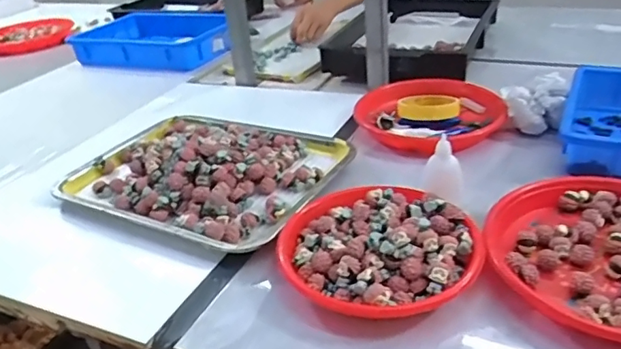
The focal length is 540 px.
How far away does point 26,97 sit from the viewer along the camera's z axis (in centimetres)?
142.9

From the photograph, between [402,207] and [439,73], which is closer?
[402,207]

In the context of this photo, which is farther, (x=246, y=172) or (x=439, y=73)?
(x=439, y=73)

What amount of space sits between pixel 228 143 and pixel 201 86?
40.7 cm

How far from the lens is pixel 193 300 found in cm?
52.6

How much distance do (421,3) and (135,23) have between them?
2.422 ft

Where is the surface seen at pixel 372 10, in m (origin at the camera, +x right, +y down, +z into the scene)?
(0.097, -0.255, 0.839)

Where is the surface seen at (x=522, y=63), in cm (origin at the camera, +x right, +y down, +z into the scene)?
(41.3, -21.7, 104.8)

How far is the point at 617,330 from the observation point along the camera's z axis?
42.4 centimetres

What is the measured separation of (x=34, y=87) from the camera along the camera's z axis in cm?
140.4

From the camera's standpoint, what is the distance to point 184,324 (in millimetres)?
504

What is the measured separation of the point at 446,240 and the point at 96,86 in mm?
1085

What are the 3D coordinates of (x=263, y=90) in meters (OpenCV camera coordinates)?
(-0.091, -0.161, 1.031)

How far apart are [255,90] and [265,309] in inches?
23.95

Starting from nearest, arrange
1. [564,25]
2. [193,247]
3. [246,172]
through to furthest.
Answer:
[193,247] → [246,172] → [564,25]

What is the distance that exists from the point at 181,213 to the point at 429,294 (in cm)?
31.2

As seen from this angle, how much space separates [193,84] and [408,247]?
725mm

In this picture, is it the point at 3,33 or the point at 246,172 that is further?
the point at 3,33

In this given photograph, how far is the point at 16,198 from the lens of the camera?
5.436ft

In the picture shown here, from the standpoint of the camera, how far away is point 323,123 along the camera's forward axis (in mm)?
1035

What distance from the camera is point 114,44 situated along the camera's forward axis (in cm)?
121.1

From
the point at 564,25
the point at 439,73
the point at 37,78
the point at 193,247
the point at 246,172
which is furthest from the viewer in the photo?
the point at 37,78

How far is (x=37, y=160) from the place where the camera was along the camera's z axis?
159.0 cm
